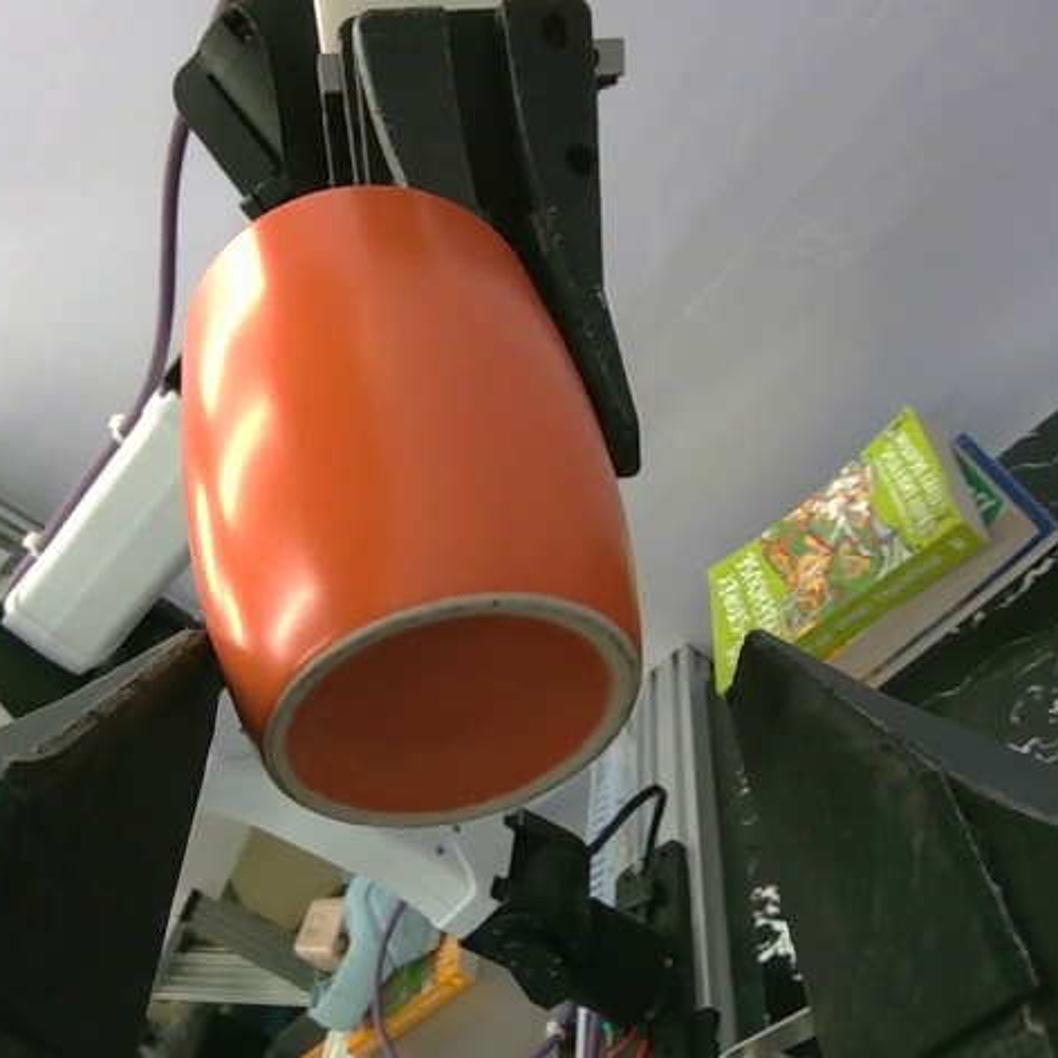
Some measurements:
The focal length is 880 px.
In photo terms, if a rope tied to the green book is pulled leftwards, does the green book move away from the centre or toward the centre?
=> toward the centre
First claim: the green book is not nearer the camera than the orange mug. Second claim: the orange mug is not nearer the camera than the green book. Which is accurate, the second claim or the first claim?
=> the first claim
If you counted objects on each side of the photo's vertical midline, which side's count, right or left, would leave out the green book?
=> left
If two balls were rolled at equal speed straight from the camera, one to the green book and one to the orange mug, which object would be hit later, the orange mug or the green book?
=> the green book
